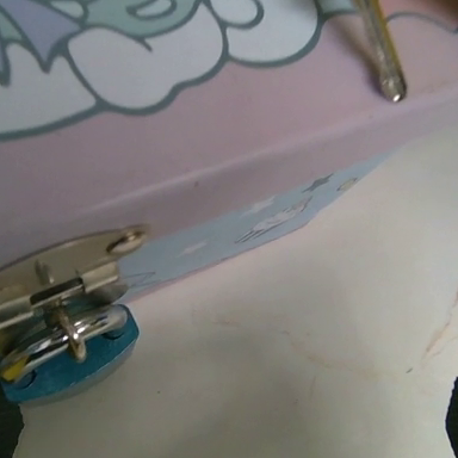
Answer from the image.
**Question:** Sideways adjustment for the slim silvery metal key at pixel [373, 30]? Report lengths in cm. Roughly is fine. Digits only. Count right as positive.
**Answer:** +2

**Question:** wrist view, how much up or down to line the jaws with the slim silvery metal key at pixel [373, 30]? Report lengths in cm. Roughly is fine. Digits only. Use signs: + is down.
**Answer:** -7

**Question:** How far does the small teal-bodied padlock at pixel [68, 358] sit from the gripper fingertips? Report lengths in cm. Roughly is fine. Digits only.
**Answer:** 3

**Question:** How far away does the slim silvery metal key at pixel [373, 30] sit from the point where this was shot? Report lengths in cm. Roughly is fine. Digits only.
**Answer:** 6

